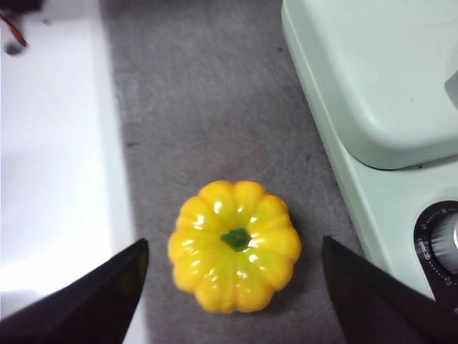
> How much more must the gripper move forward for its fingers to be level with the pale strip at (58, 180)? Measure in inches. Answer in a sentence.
The gripper's remaining advance to be level with the pale strip at (58, 180) is 5.1 inches.
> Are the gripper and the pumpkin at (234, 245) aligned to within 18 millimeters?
No.
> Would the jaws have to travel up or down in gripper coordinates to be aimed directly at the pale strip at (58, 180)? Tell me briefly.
Shift down.
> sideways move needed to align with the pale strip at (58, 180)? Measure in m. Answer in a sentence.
Taken left-right from the claw, the pale strip at (58, 180) is located 0.138 meters to the left.
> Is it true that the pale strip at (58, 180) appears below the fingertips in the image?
No.
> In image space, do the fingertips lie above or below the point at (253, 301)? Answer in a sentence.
In the camera image, the fingertips are above the point at (253, 301).
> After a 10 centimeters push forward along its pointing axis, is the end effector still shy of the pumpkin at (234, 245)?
No.
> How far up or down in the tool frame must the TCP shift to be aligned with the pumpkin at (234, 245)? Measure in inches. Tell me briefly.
Go 1.3 inches down.
